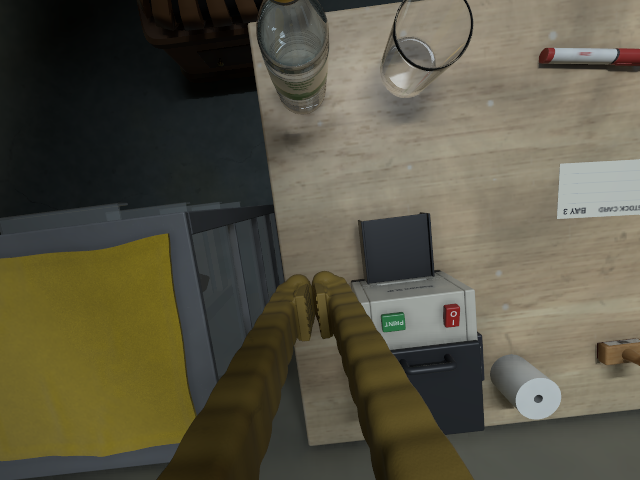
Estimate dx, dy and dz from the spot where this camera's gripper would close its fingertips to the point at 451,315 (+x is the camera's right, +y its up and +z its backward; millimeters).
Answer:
(149, -35, -87)

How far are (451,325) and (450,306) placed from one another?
23 millimetres

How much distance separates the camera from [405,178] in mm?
399

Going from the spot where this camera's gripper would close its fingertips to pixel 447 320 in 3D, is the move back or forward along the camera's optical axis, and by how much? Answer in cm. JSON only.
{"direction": "forward", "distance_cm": 8.9}

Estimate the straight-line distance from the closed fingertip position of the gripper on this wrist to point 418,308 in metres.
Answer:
0.152

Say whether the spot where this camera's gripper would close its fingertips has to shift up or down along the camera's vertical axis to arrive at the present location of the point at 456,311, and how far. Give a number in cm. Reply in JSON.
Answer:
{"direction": "down", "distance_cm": 3.1}

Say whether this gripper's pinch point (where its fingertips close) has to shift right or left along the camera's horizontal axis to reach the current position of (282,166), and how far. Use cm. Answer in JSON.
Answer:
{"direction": "left", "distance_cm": 4.6}

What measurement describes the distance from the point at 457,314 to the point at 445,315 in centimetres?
1.3

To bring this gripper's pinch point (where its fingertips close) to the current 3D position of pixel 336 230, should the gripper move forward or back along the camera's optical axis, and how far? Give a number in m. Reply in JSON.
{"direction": "forward", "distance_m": 0.180}

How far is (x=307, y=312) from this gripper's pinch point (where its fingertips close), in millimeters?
34

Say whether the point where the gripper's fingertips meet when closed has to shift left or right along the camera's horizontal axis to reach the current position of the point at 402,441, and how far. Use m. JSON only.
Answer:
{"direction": "right", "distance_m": 0.027}

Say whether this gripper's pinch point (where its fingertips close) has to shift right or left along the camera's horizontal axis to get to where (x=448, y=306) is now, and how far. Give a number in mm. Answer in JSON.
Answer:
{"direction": "right", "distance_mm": 146}

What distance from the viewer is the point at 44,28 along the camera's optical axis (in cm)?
117.9

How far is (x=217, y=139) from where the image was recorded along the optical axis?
123.9 cm

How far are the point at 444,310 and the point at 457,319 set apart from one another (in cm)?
1.7

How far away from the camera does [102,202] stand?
1.275 metres

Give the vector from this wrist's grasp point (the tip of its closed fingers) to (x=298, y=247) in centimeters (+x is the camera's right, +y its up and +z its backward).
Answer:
(-2.5, 3.7, -18.3)

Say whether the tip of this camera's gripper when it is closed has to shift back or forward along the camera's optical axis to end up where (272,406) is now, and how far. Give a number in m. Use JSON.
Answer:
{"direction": "back", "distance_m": 0.108}

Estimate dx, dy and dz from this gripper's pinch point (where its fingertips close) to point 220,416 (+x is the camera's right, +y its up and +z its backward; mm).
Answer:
(-26, -9, 138)

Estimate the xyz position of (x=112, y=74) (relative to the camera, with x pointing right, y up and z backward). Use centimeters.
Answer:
(-86.5, 69.0, -120.3)
